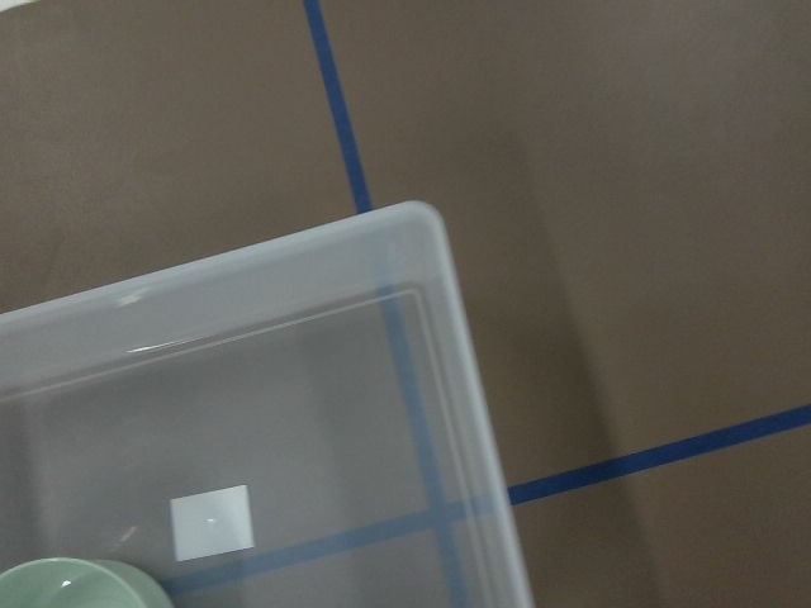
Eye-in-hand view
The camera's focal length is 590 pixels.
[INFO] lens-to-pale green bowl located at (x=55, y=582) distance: 303mm
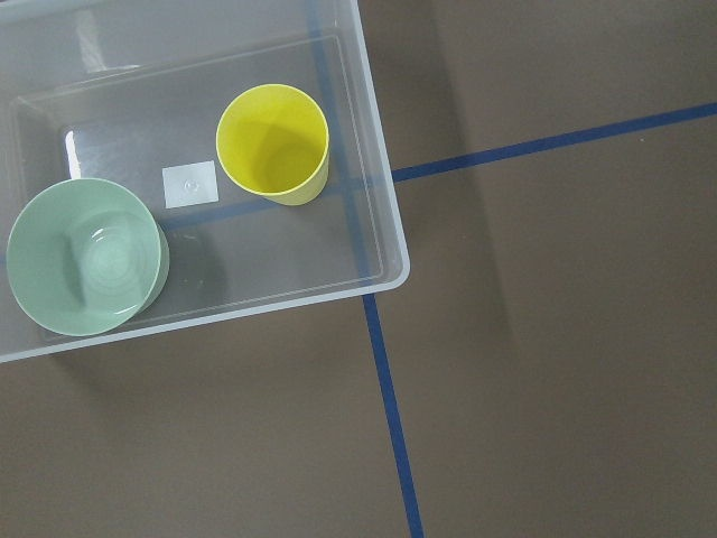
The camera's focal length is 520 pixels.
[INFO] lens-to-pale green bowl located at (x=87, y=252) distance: 432mm
